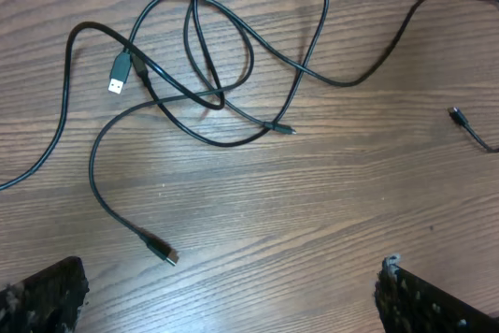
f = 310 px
> In the tool frame, what's the up-or-down component of the offset to the small plug near (121, 68) from the tool axis? In centimetres, please.
up by 2.8
> Left of the end effector or right of it, where's the small plug near (121, 68)?
left
